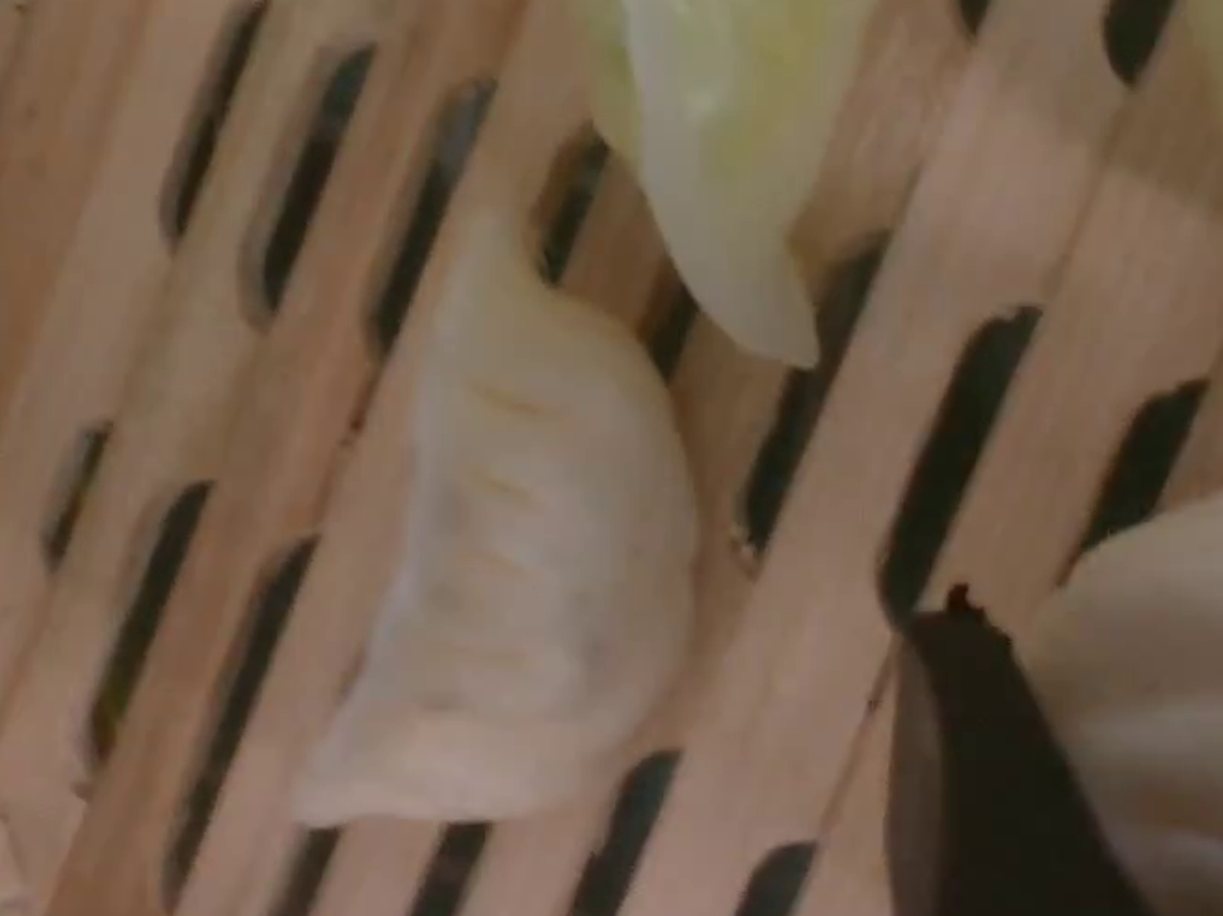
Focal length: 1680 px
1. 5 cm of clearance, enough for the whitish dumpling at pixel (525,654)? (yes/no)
yes
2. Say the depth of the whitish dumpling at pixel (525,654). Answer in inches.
6 in, roughly.
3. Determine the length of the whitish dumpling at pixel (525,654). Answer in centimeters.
Estimated 5 cm.
